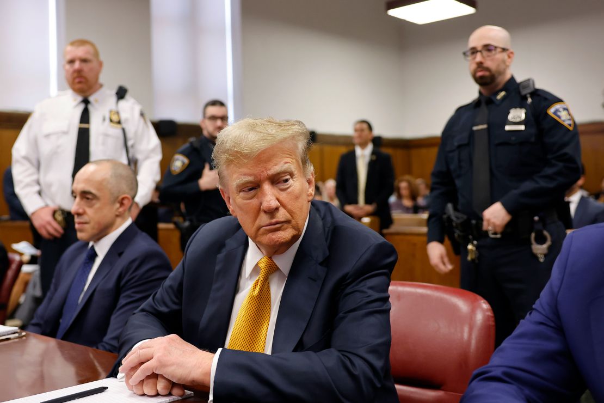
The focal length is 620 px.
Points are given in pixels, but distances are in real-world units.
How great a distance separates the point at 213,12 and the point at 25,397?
895 cm

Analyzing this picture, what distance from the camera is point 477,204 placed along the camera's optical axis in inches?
113

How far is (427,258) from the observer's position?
14.7 ft

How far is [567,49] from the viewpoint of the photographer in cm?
1101

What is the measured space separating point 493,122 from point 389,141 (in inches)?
396

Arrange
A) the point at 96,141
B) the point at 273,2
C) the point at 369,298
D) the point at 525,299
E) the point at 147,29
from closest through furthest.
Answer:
the point at 369,298 → the point at 525,299 → the point at 96,141 → the point at 147,29 → the point at 273,2

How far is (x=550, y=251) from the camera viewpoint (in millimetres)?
2697

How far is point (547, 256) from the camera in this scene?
8.84 feet

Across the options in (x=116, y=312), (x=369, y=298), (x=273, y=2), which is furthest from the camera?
(x=273, y=2)

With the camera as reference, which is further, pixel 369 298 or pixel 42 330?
pixel 42 330

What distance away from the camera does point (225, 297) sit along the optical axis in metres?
1.52

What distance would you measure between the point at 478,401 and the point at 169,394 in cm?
60

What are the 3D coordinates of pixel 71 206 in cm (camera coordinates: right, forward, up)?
(-123, 328, -2)

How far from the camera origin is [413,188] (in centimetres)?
998

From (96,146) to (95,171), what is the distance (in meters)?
0.87

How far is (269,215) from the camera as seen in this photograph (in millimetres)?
1449

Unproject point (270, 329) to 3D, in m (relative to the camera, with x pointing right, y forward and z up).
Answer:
(-0.07, 1.45, -0.30)

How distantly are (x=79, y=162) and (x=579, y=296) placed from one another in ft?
9.05

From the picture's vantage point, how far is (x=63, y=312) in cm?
232

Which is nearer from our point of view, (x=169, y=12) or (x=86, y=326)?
(x=86, y=326)

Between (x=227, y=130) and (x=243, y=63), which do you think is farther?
(x=243, y=63)

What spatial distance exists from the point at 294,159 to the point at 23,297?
468cm

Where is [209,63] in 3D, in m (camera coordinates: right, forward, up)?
(-1.42, 9.49, 2.12)
